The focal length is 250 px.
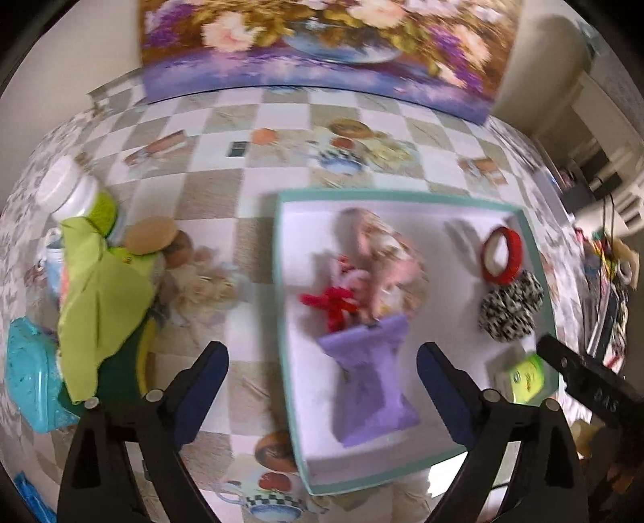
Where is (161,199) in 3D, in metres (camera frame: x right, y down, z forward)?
(-0.164, -0.079, 0.207)

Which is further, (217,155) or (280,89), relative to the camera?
(280,89)

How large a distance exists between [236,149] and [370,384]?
0.257 metres

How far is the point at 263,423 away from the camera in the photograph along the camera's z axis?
0.160m

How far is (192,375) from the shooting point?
81mm

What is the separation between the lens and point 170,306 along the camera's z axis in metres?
0.178

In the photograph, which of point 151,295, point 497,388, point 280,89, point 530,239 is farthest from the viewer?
point 280,89

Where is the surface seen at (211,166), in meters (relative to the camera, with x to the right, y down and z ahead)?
(-0.115, -0.115, 0.223)

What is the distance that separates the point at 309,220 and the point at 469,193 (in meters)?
0.205

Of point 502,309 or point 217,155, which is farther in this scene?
point 217,155

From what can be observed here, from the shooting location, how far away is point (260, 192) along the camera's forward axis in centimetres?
21.8

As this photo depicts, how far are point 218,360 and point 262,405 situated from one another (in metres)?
0.089

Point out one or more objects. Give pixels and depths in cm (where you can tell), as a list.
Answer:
- tan puff (151,237): 17.2 cm
- purple tissue pack (368,386): 14.7 cm
- pink floral cloth (387,258): 17.0 cm
- red bow (332,306): 17.3 cm
- lime cloth (97,298)
- white-capped bottle (71,189)

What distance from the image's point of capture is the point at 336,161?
0.784ft

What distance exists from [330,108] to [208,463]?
0.406 m

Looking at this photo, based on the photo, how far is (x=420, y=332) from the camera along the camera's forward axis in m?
0.193

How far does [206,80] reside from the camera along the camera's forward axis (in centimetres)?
25.0

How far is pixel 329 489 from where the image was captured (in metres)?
0.127
